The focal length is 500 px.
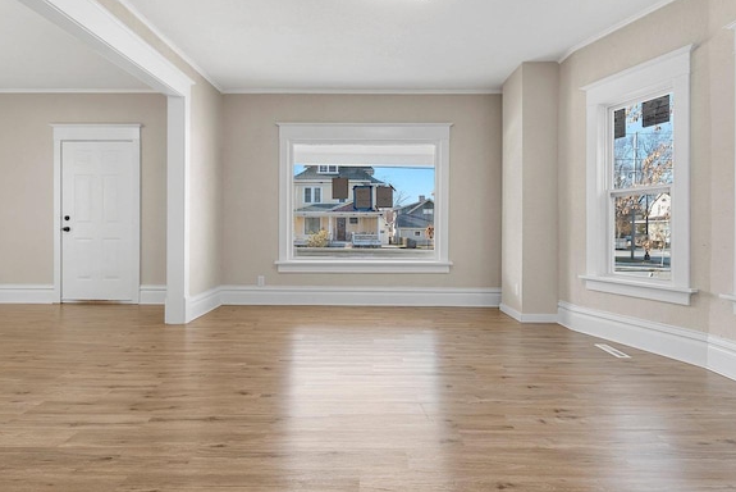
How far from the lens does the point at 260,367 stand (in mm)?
3581

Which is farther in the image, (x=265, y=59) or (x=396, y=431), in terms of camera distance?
(x=265, y=59)

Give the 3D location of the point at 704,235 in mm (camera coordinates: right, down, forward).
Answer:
(2433, -79, 3569)

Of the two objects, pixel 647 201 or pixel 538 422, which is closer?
pixel 538 422

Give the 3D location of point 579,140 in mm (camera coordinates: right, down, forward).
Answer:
(2070, -1036, 4836)

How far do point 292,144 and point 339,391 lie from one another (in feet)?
13.4

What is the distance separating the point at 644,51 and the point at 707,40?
57 centimetres

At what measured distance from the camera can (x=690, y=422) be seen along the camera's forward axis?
8.37 ft

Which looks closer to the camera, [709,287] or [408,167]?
[709,287]

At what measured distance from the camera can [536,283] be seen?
5274 millimetres

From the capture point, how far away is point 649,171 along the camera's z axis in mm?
4203

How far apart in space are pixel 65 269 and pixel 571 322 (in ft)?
20.4

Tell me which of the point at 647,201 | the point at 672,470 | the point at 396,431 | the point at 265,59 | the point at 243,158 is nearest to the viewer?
the point at 672,470

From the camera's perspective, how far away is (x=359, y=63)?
5215 millimetres

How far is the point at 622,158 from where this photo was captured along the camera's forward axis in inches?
176

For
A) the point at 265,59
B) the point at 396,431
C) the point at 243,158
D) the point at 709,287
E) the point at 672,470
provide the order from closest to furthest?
the point at 672,470, the point at 396,431, the point at 709,287, the point at 265,59, the point at 243,158

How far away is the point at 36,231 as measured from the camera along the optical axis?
21.4 ft

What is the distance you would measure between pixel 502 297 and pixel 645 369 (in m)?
2.65

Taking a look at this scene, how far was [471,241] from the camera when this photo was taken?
631 centimetres

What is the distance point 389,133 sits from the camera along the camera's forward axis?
632cm

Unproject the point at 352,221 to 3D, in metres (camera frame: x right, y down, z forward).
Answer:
(-0.21, -0.34, 6.68)

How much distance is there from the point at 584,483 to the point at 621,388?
1386mm

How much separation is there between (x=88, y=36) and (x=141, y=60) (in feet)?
2.36
